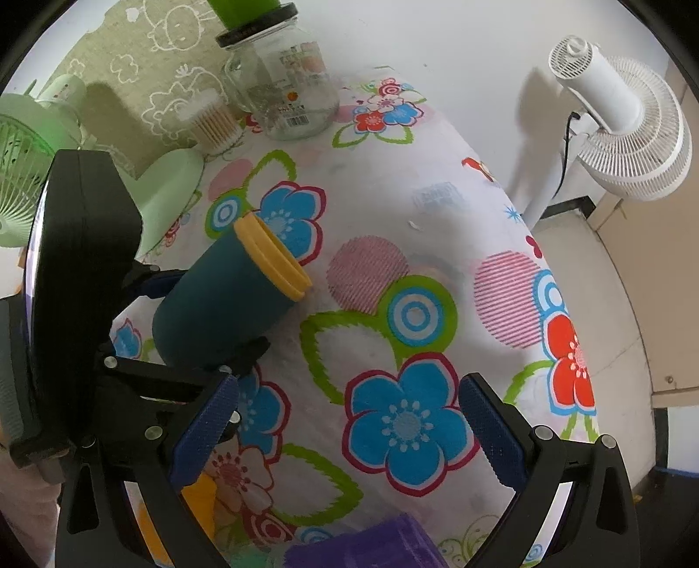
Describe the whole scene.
A table with a colourful floral cover stands against a pale wall, with a glass jar and a small container of white sticks at the back. On the left, a black gripper is by a teal cup-like object with a yellow rim, and purple and orange objects are partly visible at the bottom. A white fan stands beyond the table on the right, and part of a pale green fan shows on the left.
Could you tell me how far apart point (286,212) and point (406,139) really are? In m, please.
Around 0.126 m.
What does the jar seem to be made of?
It seems to be made of clear glass.
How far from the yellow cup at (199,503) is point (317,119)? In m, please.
Around 0.332 m.
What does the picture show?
It shows black grippers over a flower-patterned table, one of them at a teal cup-like object with a yellow rim.
